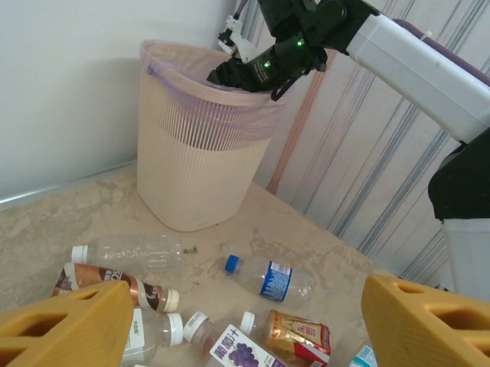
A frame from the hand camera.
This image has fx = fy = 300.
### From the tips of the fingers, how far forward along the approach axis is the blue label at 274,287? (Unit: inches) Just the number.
11.8

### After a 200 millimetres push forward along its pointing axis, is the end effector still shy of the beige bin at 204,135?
yes

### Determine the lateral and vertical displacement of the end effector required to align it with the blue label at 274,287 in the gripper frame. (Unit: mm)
right 51 / down 304

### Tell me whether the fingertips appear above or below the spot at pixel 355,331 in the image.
above

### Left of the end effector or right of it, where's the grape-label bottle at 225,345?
left

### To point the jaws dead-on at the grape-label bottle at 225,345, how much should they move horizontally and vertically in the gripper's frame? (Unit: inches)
left 0.9 / down 11.5

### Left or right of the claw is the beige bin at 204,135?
left

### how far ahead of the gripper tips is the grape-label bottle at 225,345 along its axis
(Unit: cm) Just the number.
18.5

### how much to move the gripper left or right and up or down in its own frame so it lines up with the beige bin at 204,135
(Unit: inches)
left 2.4 / down 2.6

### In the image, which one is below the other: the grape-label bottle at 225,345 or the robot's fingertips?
the grape-label bottle at 225,345

